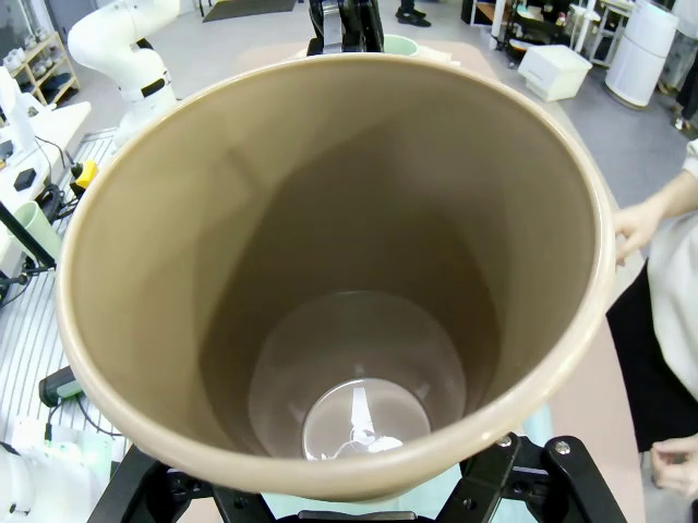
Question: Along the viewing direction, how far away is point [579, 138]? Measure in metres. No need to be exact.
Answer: 2.00 m, roughly.

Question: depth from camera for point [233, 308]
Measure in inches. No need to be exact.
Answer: Depth: 5 in.

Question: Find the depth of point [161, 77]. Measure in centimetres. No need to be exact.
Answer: I'd say 71 cm.

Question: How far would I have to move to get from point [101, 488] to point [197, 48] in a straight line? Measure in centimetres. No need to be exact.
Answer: Looks like 325 cm.

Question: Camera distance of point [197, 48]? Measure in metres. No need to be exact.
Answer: It's roughly 2.71 m from the lens.

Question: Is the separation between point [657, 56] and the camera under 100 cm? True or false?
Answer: false

